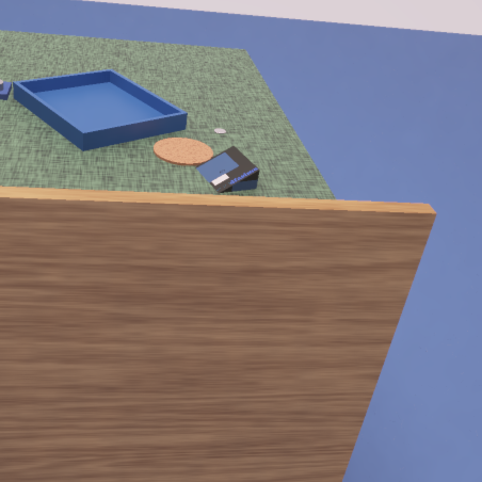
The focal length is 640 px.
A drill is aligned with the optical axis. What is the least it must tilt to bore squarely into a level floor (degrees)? 58°
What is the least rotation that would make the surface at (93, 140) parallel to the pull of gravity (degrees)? 0°
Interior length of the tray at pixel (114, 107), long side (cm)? 21 cm
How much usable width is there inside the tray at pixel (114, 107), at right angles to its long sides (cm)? 17 cm
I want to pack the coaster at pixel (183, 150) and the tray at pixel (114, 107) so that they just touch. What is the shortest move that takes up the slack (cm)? 2 cm
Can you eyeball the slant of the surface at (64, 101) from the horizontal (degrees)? 0°
